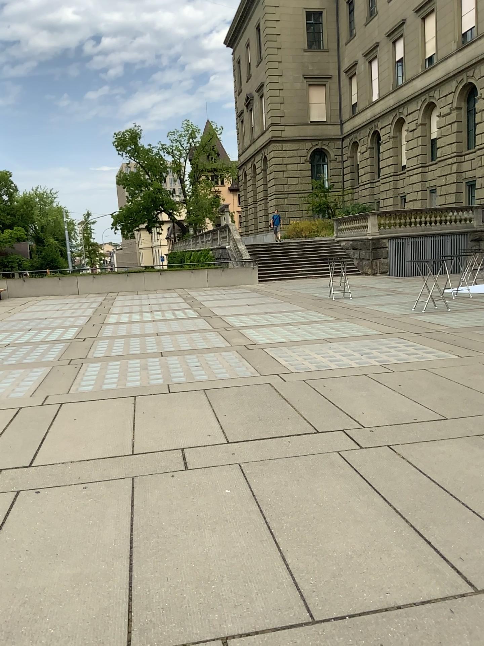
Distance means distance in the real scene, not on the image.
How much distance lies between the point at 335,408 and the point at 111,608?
3015mm

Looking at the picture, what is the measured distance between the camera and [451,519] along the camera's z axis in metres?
2.93

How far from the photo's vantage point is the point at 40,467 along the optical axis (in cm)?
387

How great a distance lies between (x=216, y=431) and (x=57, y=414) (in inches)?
62.2

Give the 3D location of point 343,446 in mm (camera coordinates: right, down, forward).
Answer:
(754, 947, 4051)

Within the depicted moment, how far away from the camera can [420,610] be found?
7.32 ft

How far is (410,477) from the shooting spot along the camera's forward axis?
3486 millimetres

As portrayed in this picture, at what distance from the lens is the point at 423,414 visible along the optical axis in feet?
15.4

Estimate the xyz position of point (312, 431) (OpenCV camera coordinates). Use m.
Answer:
(0.57, 0.90, 4.39)

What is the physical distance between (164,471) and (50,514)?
810 millimetres

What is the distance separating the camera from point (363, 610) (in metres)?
2.23

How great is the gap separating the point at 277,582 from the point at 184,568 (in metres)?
0.47

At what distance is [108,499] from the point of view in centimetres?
335

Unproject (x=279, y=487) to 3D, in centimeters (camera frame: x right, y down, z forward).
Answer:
(23, 106, 342)

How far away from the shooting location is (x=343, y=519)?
297cm

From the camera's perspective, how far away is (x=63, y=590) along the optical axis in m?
2.45
